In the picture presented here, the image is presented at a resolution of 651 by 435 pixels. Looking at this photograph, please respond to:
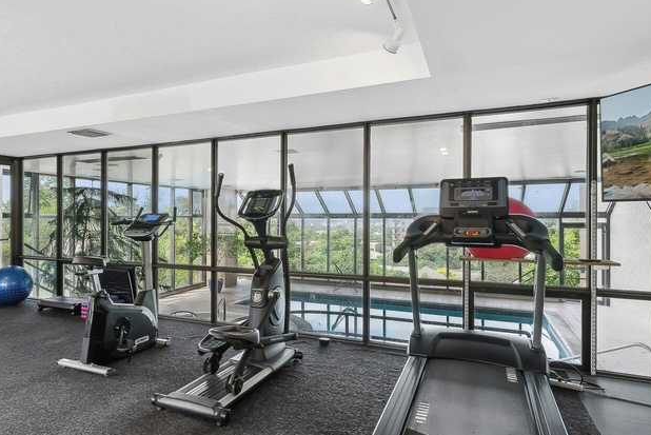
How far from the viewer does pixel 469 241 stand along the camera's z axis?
3.11 metres

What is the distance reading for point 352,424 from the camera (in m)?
2.92

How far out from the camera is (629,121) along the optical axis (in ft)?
12.1

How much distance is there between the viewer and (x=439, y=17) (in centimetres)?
237

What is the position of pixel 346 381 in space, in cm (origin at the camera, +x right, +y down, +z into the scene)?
(13, 134, 367)

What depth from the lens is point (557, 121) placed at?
4450 millimetres

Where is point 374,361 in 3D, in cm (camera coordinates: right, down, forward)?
(41, 135, 425)

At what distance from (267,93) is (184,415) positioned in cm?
260

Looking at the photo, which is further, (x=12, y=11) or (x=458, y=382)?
(x=458, y=382)

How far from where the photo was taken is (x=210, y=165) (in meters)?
5.52

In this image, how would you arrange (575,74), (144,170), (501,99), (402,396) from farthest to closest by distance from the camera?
(144,170) > (501,99) > (575,74) > (402,396)

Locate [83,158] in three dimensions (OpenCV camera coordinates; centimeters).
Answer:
(-366, -90, 598)

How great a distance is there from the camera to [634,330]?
14.1ft

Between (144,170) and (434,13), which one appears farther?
(144,170)

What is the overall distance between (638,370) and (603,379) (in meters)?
0.31

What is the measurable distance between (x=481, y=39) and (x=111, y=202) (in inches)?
207

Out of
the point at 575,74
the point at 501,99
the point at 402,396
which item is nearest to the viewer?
the point at 402,396

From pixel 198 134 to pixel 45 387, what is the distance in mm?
3154

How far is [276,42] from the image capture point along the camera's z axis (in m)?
3.10

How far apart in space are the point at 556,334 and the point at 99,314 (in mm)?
4240

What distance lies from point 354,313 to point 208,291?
6.49ft

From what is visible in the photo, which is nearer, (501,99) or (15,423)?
(15,423)

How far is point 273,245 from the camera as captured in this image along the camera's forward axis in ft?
12.7
